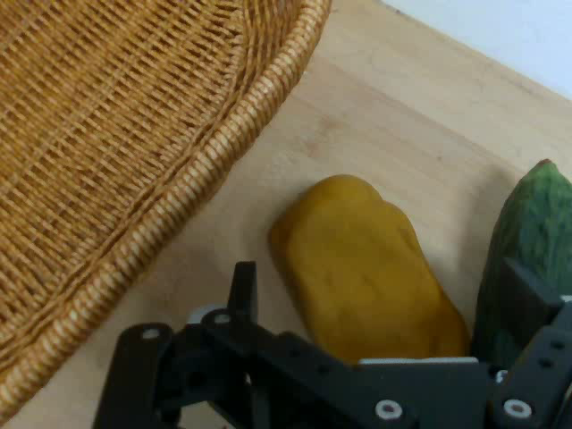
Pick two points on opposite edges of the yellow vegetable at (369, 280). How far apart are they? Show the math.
True size: about 4.8 cm
Opposite edges: (303, 316), (422, 252)
Size in the image = sqrt((422 - 303)^2 + (316 - 252)^2) = 135 px
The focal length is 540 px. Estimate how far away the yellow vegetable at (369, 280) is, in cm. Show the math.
Depth = focal length * true size / size in the image = 540 * 4.8 / 135 = 19.2 cm
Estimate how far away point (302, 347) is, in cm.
11.6
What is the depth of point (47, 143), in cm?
25.4
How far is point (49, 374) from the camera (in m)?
0.160
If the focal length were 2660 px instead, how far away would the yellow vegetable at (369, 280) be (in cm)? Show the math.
Depth = focal length * true size / size in the image = 2660 * 4.8 / 135 = 94.6 cm
